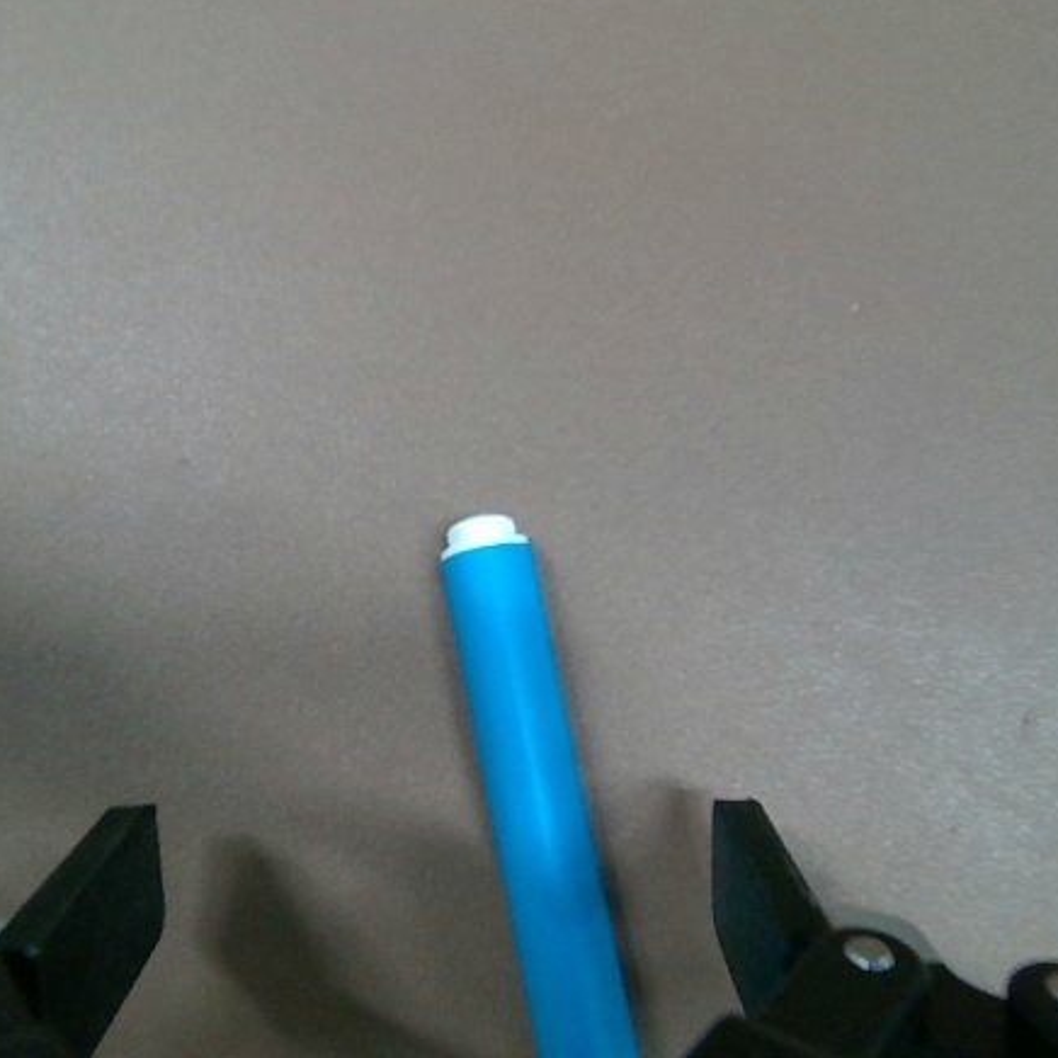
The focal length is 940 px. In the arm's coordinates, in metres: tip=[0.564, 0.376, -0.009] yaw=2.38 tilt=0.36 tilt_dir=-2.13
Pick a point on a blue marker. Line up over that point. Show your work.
Blue marker: at (566, 942)
Going straight down, the gripper lands at: (436, 821)
Gap right in the picture: about 0.022 m
Gap up in the picture: about -0.016 m
Picture right, in the arm's axes = (cos(yaw), sin(yaw)) = (cos(2.38), sin(2.38)) = (-0.724, 0.690)
Picture up, in the arm's axes = (-sin(yaw), cos(yaw)) = (-0.690, -0.724)
Move = gap right * picture right + gap up * picture up = 0.022 * (-0.724, 0.690) + (-0.016) * (-0.690, -0.724) = (-0.005, 0.027) m
New position = tip + move = (0.564, 0.376) + (-0.005, 0.027) = (0.559, 0.403) m
Length of the move = sqrt((-0.005)^2 + 0.027^2) = 0.027 m
Lined up before the move (within 0.02 m)? 0.027 >= 0.02, so no
